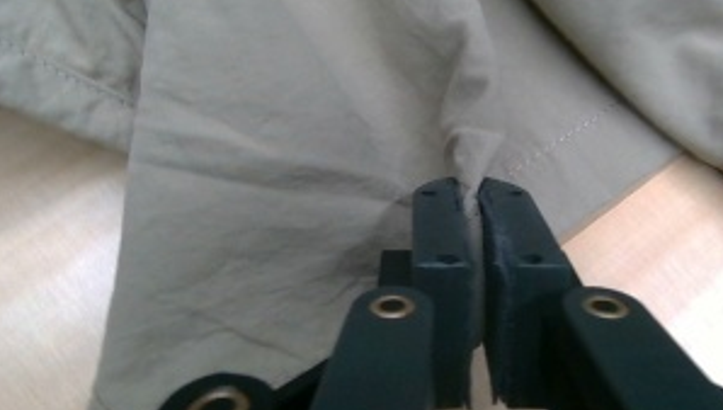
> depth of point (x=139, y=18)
about 156mm
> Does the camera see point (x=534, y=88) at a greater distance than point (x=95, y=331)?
yes
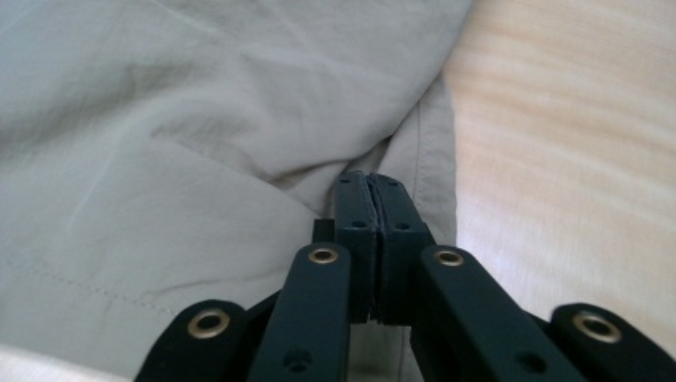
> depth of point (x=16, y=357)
about 94mm
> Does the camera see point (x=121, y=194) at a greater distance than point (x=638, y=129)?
no
